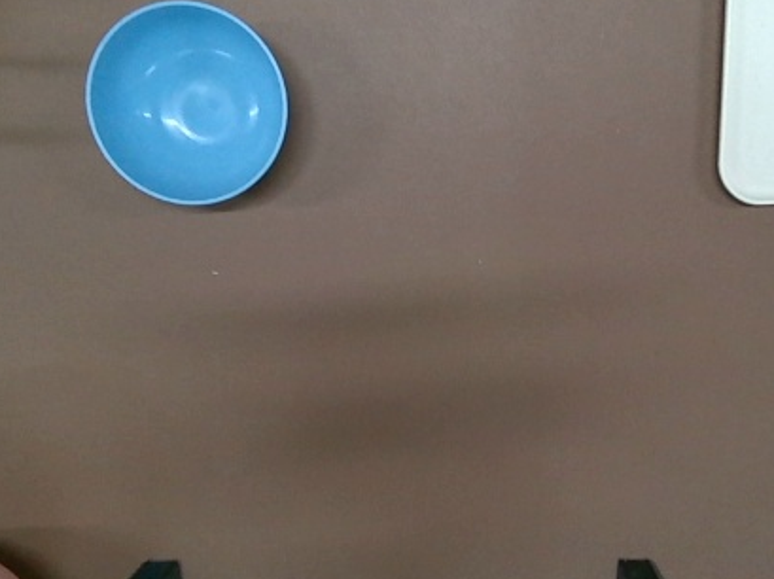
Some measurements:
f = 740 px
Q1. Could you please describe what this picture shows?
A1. A glossy blue bowl sits at the upper left of a plain brown surface, with part of a pale, round-cornered object at the upper right and two dark gripper tips at the bottom edge.

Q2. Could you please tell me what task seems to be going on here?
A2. Unclear; perhaps tabletop pick-and-place

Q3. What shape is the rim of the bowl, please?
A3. The rim of the bowl is round.

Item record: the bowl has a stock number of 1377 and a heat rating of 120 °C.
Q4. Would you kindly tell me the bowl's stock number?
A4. 1377

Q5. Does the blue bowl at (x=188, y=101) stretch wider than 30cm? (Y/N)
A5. N

